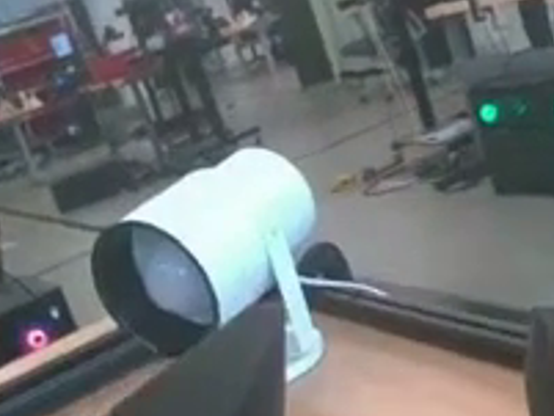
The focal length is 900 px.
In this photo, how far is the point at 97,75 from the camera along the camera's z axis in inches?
196.72

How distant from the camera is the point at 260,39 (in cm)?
489.2

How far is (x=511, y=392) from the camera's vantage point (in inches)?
21.05

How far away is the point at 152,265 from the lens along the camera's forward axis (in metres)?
0.650

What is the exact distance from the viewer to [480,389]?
551 millimetres

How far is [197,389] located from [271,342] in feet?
0.054

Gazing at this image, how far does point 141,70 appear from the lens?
4996mm

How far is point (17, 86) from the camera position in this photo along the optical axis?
4950mm

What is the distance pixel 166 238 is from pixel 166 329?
7.6cm

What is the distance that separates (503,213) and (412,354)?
325.5cm

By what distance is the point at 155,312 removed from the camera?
0.652 m

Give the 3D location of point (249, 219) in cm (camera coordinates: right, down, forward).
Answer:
(-1.9, 0.8, 65.0)

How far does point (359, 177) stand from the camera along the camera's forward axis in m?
4.895

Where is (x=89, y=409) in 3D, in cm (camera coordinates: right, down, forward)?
(-15.2, 16.5, 74.4)

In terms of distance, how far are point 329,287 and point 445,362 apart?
16.4 centimetres

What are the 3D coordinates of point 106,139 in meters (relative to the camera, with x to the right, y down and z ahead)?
(-0.939, -0.382, 5.040)
